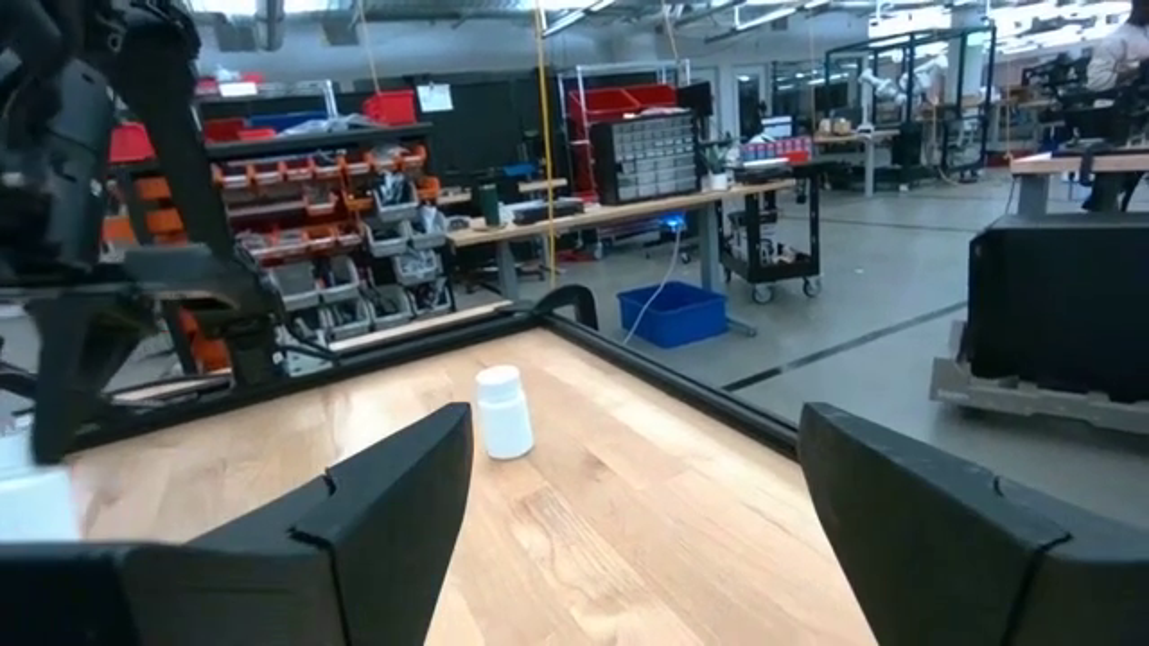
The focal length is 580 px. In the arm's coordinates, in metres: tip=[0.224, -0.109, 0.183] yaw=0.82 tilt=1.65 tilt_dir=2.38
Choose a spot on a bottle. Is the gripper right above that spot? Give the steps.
Bottle: at (505, 415)
Spot straight below the gripper: below the image
Offset right in the image ≈ -0.087 m
Offset up in the image ≈ 0.336 m
Image right, in the arm's axes = (cos(yaw), sin(yaw)) = (cos(0.82), sin(0.82)) = (0.682, 0.731)
Image up, in the arm's axes = (-sin(yaw), cos(yaw)) = (-0.731, 0.682)
Move = offset right * image right + offset up * image up = -0.087 * (0.682, 0.731) + 0.336 * (-0.731, 0.682) = (-0.305, 0.166) m
Target = tip + move = (0.224, -0.109) + (-0.305, 0.166) = (-0.081, 0.057) m
Distance to move = sqrt((-0.305)^2 + 0.166^2) = 0.347 m
Lined up (within 0.02 m)? 0.347 >= 0.02, so no
